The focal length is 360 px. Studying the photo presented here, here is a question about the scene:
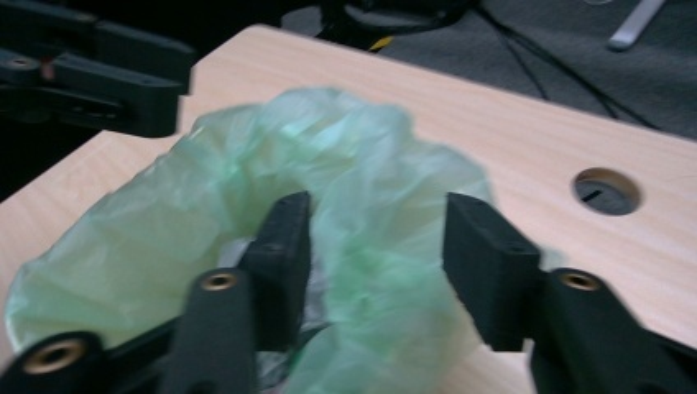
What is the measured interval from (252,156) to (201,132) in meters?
0.032

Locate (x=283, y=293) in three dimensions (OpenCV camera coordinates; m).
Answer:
(-0.013, 0.020, 0.073)

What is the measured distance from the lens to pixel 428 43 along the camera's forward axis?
1573 mm

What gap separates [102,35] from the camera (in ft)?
0.510

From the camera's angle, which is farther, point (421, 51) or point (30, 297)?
point (421, 51)

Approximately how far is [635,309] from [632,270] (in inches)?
1.16

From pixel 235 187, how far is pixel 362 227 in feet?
0.260

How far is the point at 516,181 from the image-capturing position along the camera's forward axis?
0.314 meters

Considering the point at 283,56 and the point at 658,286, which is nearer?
the point at 658,286

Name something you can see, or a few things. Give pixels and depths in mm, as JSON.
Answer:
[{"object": "bag", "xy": [247, 155], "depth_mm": 198}]

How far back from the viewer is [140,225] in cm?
18.6

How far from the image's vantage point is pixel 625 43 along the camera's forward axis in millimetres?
1289

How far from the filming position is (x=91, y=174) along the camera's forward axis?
42.9cm

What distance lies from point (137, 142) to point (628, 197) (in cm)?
52.8

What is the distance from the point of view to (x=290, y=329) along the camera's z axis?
2.99 inches

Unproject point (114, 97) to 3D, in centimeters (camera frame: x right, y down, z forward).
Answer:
(-7.7, -3.3, 11.7)

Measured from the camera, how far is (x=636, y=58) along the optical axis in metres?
1.277

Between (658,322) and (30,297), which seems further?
(658,322)
